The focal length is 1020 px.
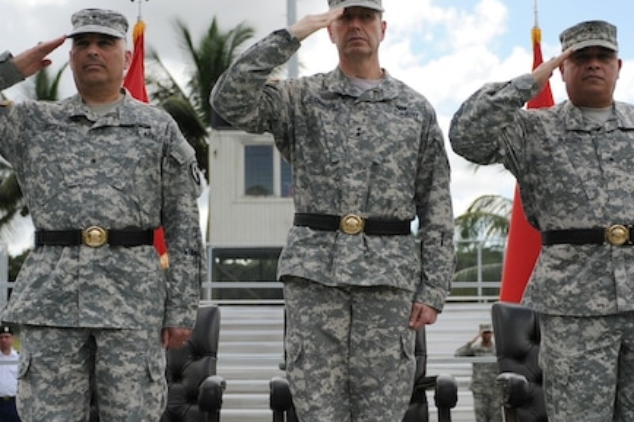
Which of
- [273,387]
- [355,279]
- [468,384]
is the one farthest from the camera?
[468,384]

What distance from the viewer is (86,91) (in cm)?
358

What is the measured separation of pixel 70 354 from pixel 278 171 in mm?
15542

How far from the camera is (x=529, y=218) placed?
380cm

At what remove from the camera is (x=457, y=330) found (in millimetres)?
16343

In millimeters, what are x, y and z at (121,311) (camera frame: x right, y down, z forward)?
(-644, 333, 3387)

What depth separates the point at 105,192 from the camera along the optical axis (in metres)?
3.45

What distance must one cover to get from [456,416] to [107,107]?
11.8m

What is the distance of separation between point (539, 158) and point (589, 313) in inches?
23.3

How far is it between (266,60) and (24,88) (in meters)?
22.4

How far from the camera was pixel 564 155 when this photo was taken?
361 centimetres

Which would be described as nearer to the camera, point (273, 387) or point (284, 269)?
point (284, 269)

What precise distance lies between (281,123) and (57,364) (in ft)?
3.64

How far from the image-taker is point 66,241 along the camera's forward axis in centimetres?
345

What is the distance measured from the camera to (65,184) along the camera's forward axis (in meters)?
3.45

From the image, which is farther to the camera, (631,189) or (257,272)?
(257,272)

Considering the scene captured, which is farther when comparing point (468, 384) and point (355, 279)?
point (468, 384)

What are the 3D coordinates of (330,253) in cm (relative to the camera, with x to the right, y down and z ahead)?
(5, 14, 342)

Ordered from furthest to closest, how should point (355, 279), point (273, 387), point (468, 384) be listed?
point (468, 384), point (273, 387), point (355, 279)

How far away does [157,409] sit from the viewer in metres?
3.48

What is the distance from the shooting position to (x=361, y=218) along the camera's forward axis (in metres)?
3.46

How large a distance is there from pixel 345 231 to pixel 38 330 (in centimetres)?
107

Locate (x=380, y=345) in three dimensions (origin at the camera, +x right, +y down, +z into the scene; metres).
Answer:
(0.22, 0.45, 3.44)
